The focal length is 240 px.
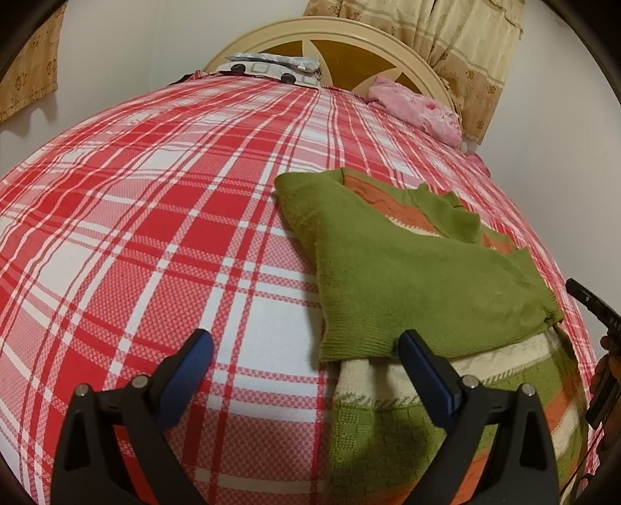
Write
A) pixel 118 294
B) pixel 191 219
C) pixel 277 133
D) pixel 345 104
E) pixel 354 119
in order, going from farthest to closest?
pixel 345 104 > pixel 354 119 > pixel 277 133 > pixel 191 219 > pixel 118 294

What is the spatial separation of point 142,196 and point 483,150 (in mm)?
2184

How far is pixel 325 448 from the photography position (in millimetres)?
87

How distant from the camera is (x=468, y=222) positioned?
0.241 meters

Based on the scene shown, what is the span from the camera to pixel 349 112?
65.4 cm

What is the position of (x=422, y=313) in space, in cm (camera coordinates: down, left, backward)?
(2.8, -6.9, -12.3)

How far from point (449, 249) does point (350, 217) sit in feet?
0.355

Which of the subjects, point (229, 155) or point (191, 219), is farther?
point (229, 155)

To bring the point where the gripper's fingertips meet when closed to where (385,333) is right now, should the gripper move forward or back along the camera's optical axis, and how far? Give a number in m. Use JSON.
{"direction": "back", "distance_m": 0.022}

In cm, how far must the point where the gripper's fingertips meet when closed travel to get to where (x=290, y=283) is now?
3.0

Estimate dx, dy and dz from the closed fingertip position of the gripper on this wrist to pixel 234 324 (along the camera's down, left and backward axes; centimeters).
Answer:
(-0.3, 3.7, 1.1)

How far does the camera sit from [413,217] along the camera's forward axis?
23.4cm

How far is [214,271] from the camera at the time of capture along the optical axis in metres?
0.138

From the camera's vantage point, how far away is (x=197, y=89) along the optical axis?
532 millimetres

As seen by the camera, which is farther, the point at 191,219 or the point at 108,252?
the point at 191,219

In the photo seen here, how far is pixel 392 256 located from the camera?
0.466ft

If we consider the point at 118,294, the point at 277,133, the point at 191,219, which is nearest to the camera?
the point at 118,294

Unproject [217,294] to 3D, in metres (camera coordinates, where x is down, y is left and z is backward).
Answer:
(0.017, 0.049, -0.128)

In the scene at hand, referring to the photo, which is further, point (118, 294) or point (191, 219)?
point (191, 219)

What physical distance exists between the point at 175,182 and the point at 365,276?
0.594 feet

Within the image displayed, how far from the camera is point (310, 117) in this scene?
44.7 cm

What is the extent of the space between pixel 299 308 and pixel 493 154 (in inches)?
86.35

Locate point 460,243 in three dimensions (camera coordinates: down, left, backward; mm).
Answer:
(-21, -158, -201)

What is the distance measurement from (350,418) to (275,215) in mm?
152

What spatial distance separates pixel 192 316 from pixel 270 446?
0.078 meters

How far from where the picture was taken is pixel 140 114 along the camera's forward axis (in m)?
0.302

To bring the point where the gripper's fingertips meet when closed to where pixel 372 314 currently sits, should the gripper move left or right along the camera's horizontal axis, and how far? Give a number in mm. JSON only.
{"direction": "right", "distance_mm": 33}
